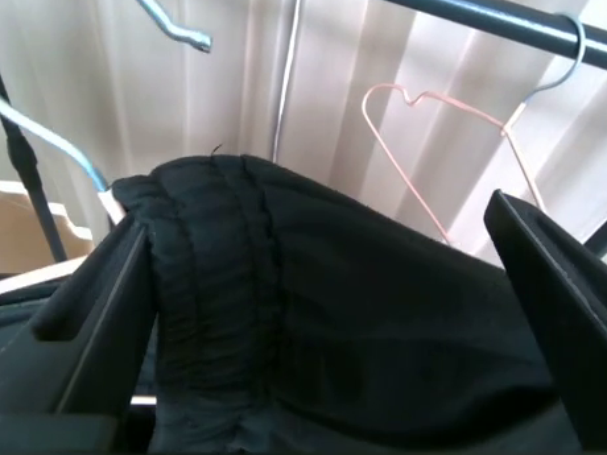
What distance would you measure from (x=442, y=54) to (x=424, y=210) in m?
0.34

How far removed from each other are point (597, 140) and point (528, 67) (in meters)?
0.18

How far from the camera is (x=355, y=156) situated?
871mm

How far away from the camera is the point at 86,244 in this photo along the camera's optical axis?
55.08 inches

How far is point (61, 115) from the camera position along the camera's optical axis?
1.03 m

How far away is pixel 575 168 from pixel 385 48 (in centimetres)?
39.8

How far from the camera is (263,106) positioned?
84.9 cm

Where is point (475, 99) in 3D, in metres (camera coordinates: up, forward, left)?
(0.213, 0.708, -0.287)

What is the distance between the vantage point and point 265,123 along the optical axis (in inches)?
34.47

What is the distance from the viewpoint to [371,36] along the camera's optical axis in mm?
696

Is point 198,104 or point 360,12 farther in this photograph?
point 198,104

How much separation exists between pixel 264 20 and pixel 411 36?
0.25 metres

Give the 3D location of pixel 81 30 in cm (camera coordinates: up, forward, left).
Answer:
(39.5, 84.2, 44.7)

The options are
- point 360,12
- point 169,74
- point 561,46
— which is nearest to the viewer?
point 561,46

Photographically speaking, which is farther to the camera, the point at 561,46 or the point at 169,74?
the point at 169,74

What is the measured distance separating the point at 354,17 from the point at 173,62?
37.1cm

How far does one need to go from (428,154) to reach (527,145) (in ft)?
0.56

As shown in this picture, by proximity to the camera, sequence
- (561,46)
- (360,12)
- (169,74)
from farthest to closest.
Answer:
1. (169,74)
2. (360,12)
3. (561,46)

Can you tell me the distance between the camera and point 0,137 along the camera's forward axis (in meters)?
1.26

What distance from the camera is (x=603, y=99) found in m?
0.66

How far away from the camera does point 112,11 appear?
0.79 m

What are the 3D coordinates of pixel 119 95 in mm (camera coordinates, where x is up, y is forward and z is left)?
(290, 928, 405)

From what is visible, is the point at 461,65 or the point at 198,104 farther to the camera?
the point at 198,104
